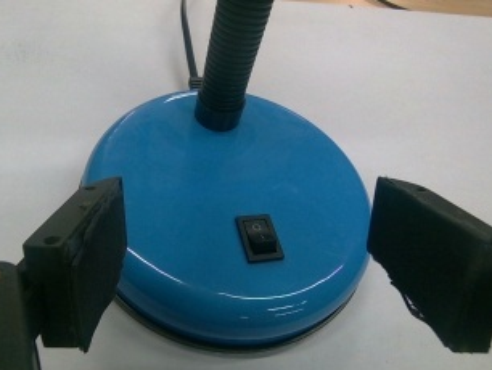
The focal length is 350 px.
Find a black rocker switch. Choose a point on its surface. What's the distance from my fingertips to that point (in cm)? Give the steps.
Where the fingertips would meet: pixel (243, 199), depth ≈ 11.2 cm
Black rocker switch: pixel (259, 238), depth ≈ 14.2 cm
Ahead = object depth - fingertip depth = 14.2 - 11.2 = 3.0 cm
Right of the fingertips ≈ 0.9 cm
Down from the fingertips ≈ 1.7 cm
Total distance = √(ahead² + right² + down²) = √(3.0² + 0.9² + 1.7²) = 3.6 cm
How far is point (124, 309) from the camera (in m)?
0.142
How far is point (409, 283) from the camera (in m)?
0.085
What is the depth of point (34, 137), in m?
0.193
